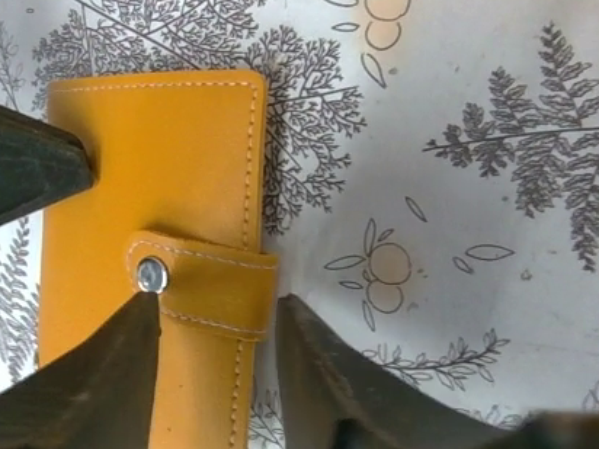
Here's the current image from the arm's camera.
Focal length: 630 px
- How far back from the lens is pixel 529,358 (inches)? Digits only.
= 5.3
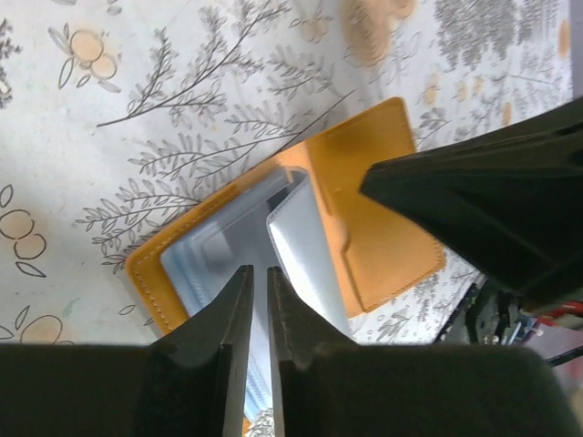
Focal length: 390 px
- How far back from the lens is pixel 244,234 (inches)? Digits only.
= 6.1
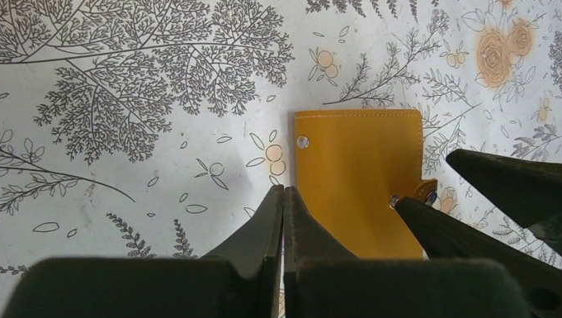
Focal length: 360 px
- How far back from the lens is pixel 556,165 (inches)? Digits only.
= 6.3
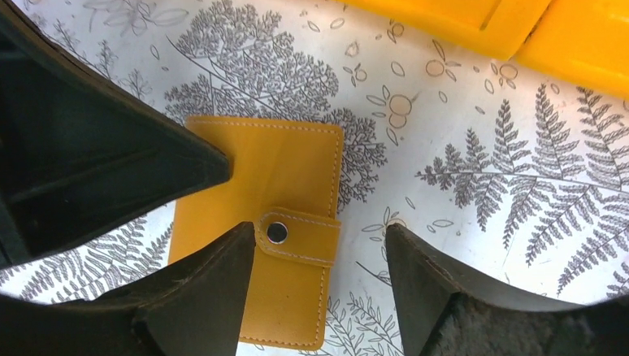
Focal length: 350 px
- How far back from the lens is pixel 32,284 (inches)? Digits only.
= 7.8
